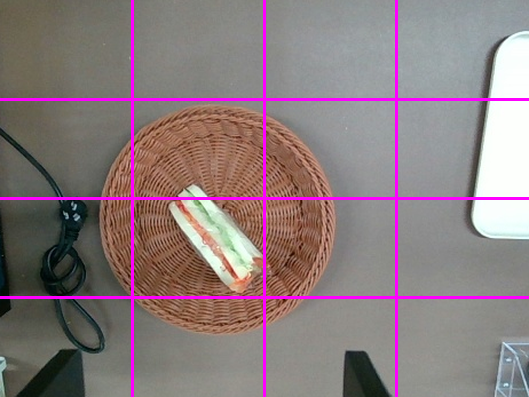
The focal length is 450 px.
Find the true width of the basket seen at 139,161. ~291 millimetres.
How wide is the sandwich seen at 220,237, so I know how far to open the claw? ~54 millimetres.
